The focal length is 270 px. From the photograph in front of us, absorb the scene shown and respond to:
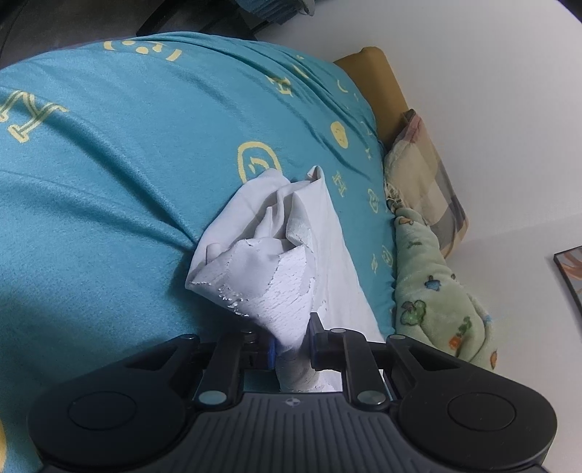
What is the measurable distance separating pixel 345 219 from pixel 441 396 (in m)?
0.40

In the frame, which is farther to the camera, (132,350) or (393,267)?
(393,267)

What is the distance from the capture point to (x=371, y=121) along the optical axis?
91.9cm

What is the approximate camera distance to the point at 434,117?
1000mm

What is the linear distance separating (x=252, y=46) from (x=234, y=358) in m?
0.43

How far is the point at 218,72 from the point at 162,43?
0.07 m

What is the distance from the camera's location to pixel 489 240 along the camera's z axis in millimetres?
1224

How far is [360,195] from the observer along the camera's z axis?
562mm

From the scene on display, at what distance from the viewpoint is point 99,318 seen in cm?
10.5

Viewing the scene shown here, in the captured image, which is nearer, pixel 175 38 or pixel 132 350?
pixel 132 350

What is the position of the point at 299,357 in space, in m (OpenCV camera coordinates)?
(0.003, 0.052, 0.130)

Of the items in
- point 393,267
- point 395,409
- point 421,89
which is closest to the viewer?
point 395,409

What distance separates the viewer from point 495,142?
94.8 centimetres

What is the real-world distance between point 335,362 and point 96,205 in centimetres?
13.7

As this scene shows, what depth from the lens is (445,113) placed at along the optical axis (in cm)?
97.1

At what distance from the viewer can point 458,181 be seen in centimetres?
113.9

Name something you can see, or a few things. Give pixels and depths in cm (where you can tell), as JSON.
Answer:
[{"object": "teal bed sheet", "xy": [109, 181], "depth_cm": 12.2}, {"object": "white garment", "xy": [283, 255]}]

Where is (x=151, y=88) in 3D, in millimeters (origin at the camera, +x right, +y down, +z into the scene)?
(-110, -128, 159)
